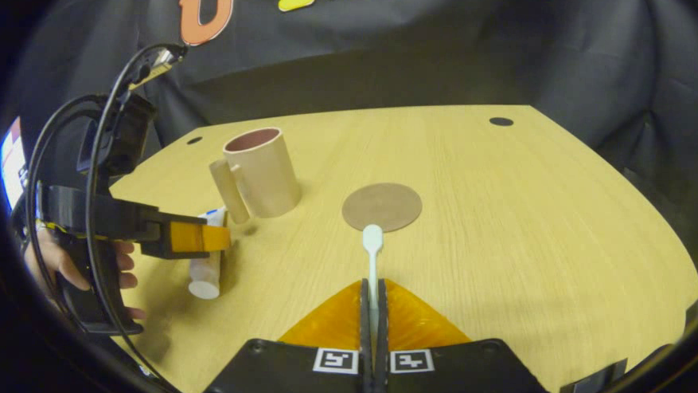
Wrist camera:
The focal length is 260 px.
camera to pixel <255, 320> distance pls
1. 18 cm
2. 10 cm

1. 18 cm

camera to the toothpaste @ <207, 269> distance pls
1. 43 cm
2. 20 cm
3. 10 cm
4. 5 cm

2. 20 cm

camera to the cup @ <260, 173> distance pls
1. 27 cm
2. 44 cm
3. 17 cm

1. 27 cm

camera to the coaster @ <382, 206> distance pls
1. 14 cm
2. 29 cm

2. 29 cm

